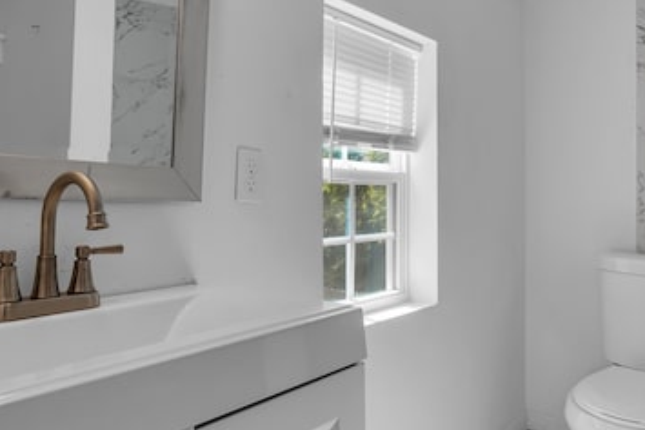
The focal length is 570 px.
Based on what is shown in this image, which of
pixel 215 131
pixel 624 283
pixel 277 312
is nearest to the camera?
pixel 277 312

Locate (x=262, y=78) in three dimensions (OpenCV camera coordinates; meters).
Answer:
(-0.13, -0.30, 1.26)

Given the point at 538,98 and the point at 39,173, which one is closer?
the point at 39,173

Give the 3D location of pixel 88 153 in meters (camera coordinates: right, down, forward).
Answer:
(-0.38, -0.10, 0.99)

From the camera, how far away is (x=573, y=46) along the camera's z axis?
231cm

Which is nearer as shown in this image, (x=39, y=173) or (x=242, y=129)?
(x=39, y=173)

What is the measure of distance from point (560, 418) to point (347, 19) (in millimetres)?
1903

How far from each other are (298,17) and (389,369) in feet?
3.21

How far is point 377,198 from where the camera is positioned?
6.13 feet

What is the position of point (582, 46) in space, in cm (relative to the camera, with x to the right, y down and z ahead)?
(113, -73, 228)

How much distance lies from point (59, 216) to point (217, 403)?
462 mm

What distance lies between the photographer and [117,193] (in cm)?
101

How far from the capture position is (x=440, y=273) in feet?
6.11

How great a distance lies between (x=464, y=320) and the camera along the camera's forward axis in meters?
2.00

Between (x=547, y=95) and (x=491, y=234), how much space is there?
73 cm

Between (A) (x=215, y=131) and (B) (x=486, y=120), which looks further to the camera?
(B) (x=486, y=120)

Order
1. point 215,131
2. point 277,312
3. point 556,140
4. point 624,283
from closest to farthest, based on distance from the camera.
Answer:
1. point 277,312
2. point 215,131
3. point 624,283
4. point 556,140

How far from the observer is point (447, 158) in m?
1.92

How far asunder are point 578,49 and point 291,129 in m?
1.61

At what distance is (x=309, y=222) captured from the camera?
1.38 m

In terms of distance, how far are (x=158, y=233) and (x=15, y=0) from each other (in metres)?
0.43

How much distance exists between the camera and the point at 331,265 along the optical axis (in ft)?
5.53

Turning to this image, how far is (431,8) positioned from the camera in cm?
181
